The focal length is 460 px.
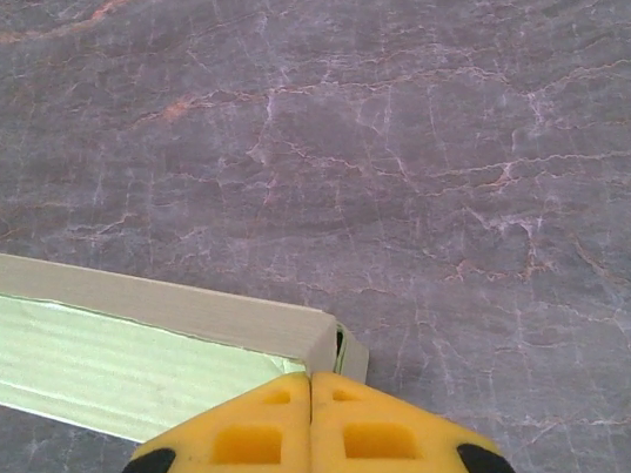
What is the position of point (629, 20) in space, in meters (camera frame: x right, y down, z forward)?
(0.172, -0.119, 0.248)

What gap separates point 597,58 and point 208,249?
234 millimetres

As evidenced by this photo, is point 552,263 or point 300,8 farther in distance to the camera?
point 300,8

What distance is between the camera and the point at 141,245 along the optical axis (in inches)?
10.12

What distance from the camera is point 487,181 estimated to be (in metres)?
0.234

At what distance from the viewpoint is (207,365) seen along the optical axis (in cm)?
11.6

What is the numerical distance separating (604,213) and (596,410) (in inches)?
3.54

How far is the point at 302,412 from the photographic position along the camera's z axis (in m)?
0.075

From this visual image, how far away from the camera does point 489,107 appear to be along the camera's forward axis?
246 mm

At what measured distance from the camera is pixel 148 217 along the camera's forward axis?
26.2 cm

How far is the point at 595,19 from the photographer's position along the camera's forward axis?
0.252 meters

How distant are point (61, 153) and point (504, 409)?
0.947 ft

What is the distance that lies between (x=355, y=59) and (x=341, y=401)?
0.235 meters

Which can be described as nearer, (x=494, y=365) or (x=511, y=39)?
(x=494, y=365)

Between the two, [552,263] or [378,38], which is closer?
[552,263]

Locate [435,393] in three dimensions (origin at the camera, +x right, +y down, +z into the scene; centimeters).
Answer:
(5.4, 7.0, 20.8)

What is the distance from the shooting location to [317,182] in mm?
250

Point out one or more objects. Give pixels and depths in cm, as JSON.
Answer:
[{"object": "box", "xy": [107, 350], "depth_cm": 12.4}]
